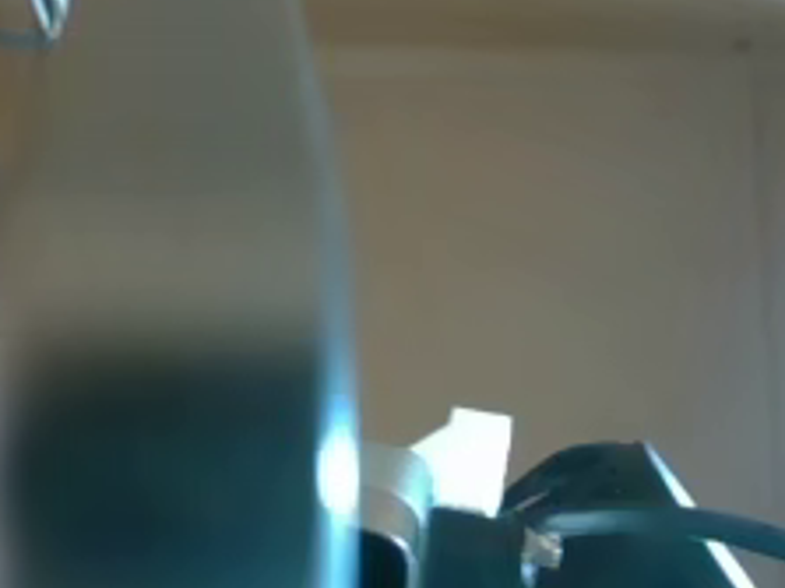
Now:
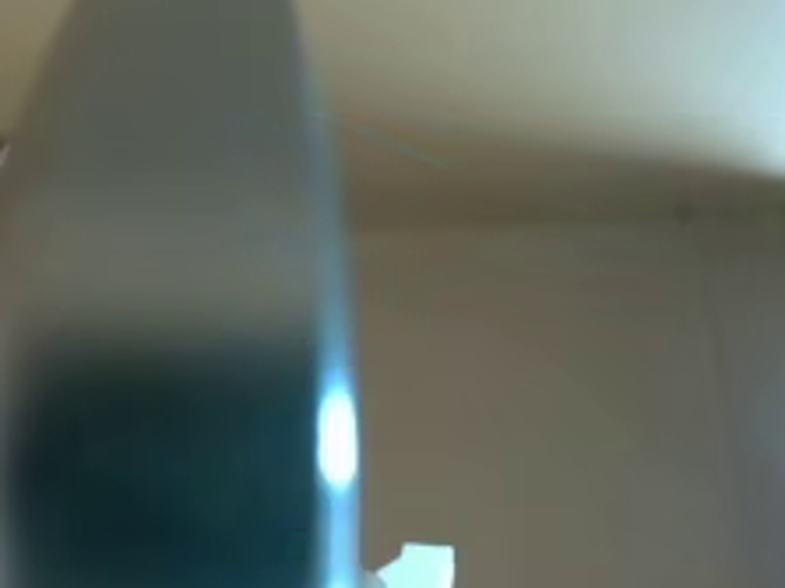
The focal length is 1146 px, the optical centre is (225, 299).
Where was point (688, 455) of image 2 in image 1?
[718, 297]
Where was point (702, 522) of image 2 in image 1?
[725, 365]
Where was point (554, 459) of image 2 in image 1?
[581, 293]
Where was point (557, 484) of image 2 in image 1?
[582, 318]
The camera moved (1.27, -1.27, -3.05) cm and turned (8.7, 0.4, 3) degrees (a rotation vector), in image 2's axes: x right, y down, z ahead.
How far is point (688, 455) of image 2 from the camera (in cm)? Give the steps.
Match in image 1: (718, 297)
Lens distortion: small
Corrected for the turn = (718, 297) rotated by (-8.7, -0.4, -3) degrees = (717, 446)
Disparity in x = 717 - 688 = 29 px
Pixels from centre = 717 - 225 = 492 px
Depth = (focal length * move right - pixels from centre * move ahead) / disparity = (1146 * 1.27 - 492 * (-3.05)) / 29 = (1455.42 - (-1500.6)) / 29 = 2956.02 / 29 = 101.9 cm
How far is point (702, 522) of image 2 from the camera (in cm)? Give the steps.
Match in image 1: (725, 365)
Lens distortion: small
Corrected for the turn = (725, 365) rotated by (-8.7, -0.4, -3) degrees = (732, 515)
Disparity in x = 732 - 702 = 30 px
Pixels from centre = 732 - 225 = 507 px
Depth = (focal length * move right - pixels from centre * move ahead) / disparity = (1146 * 1.27 - 507 * (-3.05)) / 30 = (1455.42 - (-1546.35)) / 30 = 3001.77 / 30 = 100.1 cm
